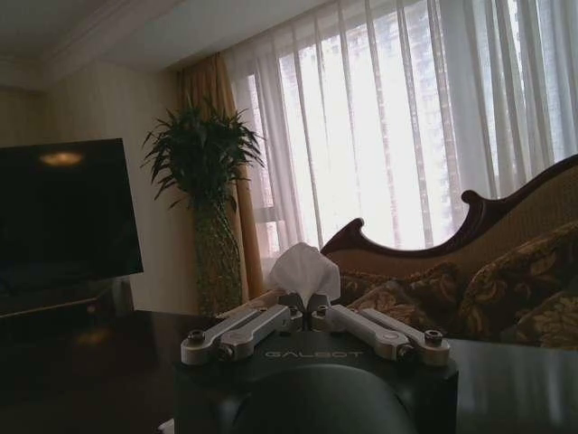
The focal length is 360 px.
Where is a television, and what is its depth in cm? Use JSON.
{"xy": [67, 212], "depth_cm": 227.1}
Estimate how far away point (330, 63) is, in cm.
243.9
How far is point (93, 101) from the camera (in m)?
2.539
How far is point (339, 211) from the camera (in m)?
2.525
